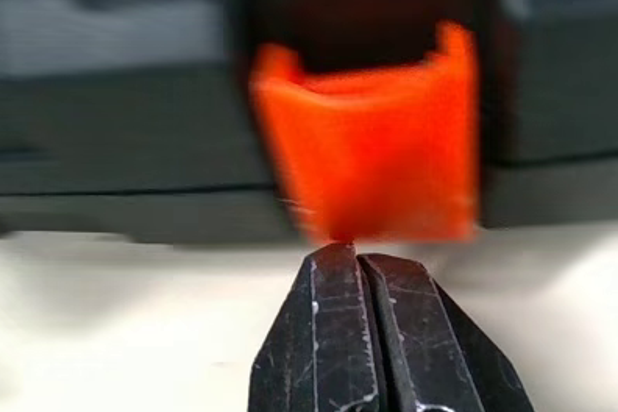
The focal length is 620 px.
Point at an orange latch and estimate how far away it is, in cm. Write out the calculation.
Pixel: (373, 145)
Edge pixels: (267, 136), (474, 130)
Apparent size = √((474 − 267)² + (136 − 130)²) = 207 px
True size ≈ 2.9 cm
Depth = focal length × true size ÷ apparent size = 620 × 2.9 ÷ 207 = 8.7 cm
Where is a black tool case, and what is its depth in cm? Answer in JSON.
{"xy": [39, 44], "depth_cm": 8.4}
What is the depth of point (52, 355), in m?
0.131
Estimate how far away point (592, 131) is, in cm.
8.7
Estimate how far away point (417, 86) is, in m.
0.077
